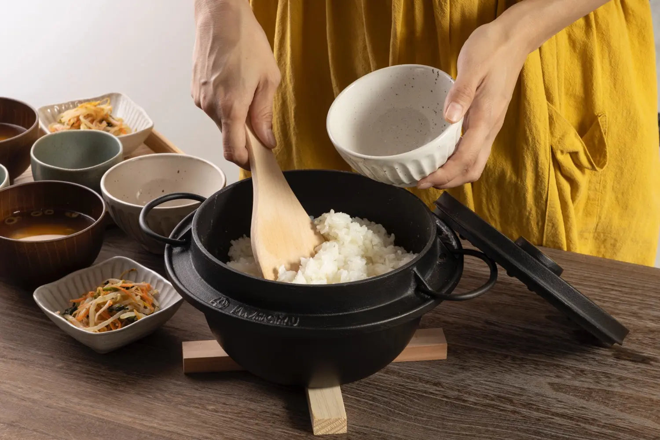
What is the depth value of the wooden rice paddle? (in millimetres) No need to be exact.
867
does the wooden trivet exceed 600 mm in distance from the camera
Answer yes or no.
Yes.
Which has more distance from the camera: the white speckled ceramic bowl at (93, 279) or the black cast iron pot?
white speckled ceramic bowl
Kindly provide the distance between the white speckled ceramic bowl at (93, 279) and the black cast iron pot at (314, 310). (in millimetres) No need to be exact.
271
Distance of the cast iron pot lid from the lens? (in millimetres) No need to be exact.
825
